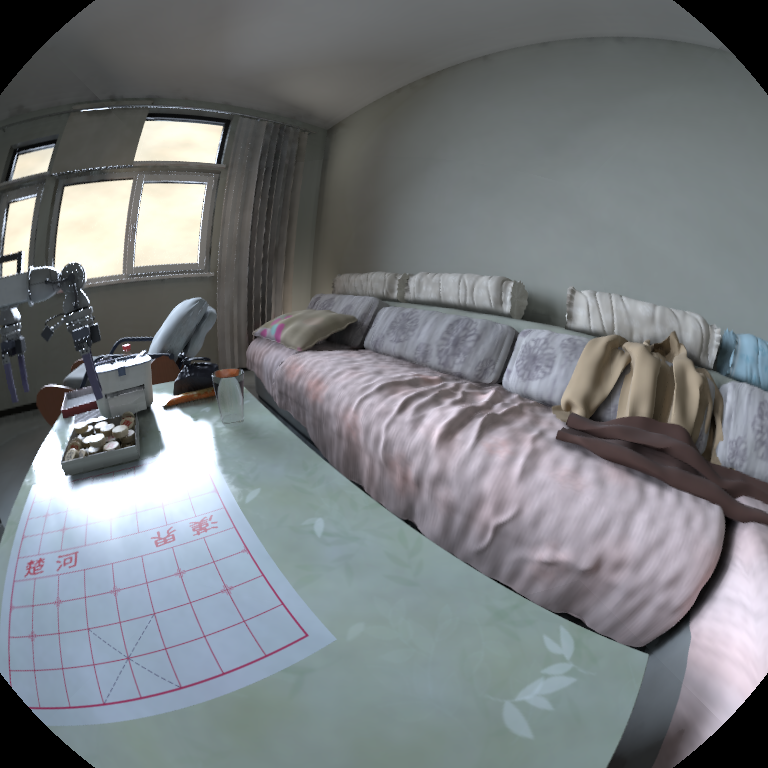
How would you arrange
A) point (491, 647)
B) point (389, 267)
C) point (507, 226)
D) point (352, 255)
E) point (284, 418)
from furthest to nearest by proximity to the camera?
point (352, 255)
point (389, 267)
point (284, 418)
point (507, 226)
point (491, 647)

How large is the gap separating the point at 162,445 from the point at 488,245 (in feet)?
5.380

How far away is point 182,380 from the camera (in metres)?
0.718

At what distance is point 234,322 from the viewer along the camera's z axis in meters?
2.240

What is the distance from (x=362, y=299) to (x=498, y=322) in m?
0.797

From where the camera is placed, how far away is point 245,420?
2.147 feet

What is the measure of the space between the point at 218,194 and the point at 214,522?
2624mm

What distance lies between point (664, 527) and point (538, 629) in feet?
1.235

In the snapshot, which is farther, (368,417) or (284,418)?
(284,418)

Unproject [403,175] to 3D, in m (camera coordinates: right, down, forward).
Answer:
(0.138, -1.480, 1.686)

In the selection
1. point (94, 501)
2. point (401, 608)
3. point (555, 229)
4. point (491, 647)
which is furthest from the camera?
point (555, 229)

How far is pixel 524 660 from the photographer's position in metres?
0.172

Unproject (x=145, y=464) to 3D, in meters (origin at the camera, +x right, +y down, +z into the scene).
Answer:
(-0.464, 0.156, 0.414)

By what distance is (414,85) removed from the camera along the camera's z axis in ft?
4.537

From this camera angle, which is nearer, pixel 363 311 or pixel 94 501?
pixel 94 501

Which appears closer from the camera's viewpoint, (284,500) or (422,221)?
(284,500)

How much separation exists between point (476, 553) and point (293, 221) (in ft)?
9.131

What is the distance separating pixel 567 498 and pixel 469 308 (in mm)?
1064

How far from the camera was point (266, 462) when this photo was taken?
1.645 ft

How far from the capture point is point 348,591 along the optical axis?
26.9 cm

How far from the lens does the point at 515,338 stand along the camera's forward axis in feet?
3.366

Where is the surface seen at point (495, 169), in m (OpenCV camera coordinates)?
(0.623, -1.198, 1.224)

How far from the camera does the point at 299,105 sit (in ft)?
5.577
